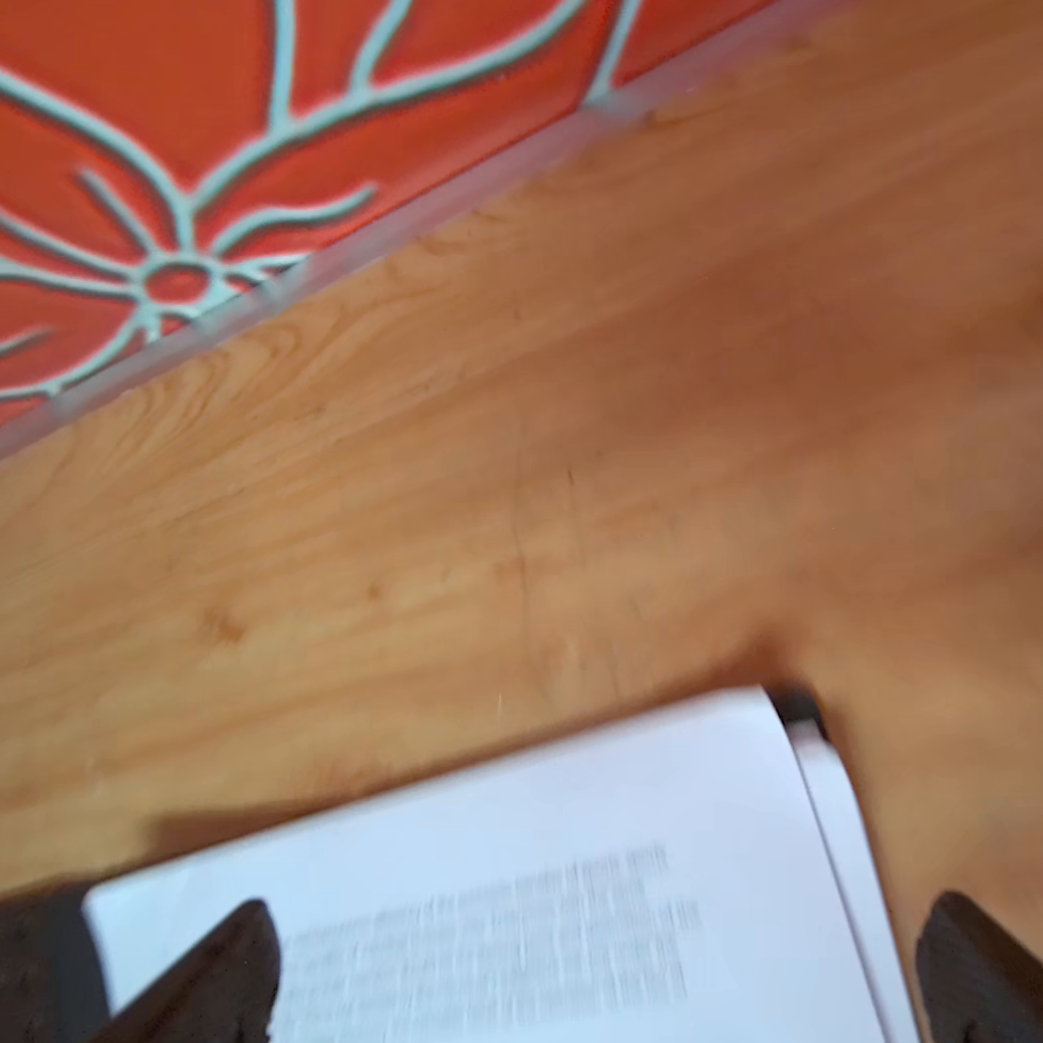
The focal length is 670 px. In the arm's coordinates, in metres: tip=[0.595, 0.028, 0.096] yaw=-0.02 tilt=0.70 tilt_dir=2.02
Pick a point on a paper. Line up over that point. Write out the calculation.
Paper: at (577, 975)
Spot straight below the gripper: (702, 818)
Gap right in the image ~ -0.032 m
Gap up in the image ~ -0.037 m
Image right, in the arm's axes = (cos(yaw), sin(yaw)) = (cos(-0.02), sin(-0.02)) = (1.000, -0.020)
Image up, in the arm's axes = (-sin(yaw), cos(yaw)) = (0.020, 1.000)
Move = gap right * image right + gap up * image up = -0.032 * (1.000, -0.020) + (-0.037) * (0.020, 1.000) = (-0.033, -0.036) m
New position = tip + move = (0.595, 0.028) + (-0.033, -0.036) = (0.562, -0.008) m
Distance to move = sqrt((-0.033)**2 + (-0.036)**2) = 0.049 m
Already lined up (within 0.02 m)? 0.049 >= 0.02, so no
